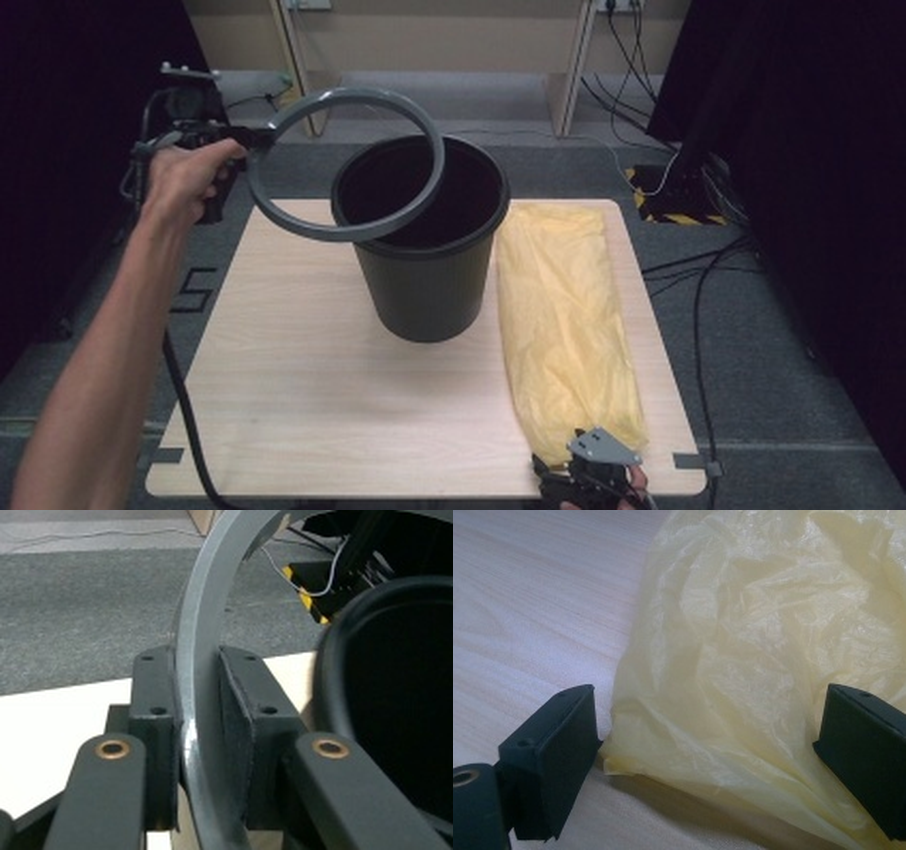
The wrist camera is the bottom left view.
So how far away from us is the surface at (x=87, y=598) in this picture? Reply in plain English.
The distance between the camera and the surface at (x=87, y=598) comes out to 1.42 m.
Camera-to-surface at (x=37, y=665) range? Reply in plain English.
In this image, the depth of the surface at (x=37, y=665) is roughly 1.20 m.
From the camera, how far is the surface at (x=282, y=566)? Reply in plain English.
The camera sees the surface at (x=282, y=566) at a depth of 1.84 m.
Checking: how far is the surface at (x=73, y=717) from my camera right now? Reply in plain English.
Looking through the camera, the surface at (x=73, y=717) is about 0.45 m away.
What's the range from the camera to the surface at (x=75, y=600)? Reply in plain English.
The camera sees the surface at (x=75, y=600) at a depth of 1.40 m.
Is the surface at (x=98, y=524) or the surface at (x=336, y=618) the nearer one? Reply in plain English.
Comparing how far the surface at (x=98, y=524) and the surface at (x=336, y=618) are from the camera, the nearer is the surface at (x=336, y=618).
